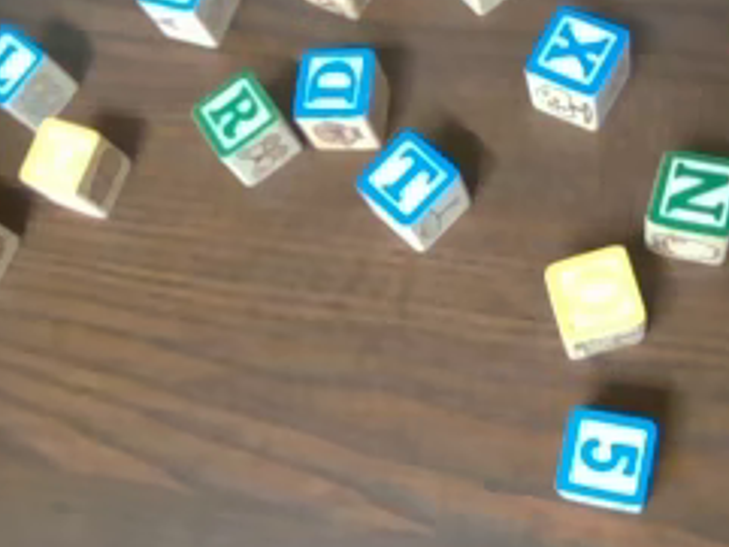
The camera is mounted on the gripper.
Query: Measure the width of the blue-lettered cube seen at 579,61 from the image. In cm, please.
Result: Maybe 3.7 cm.
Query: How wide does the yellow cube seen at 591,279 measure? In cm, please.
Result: About 2.9 cm across.
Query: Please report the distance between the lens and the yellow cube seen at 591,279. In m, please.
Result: Around 0.351 m.
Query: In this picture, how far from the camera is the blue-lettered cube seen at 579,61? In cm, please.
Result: 37.0 cm, roughly.
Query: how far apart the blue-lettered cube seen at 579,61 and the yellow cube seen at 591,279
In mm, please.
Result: Close to 86 mm.
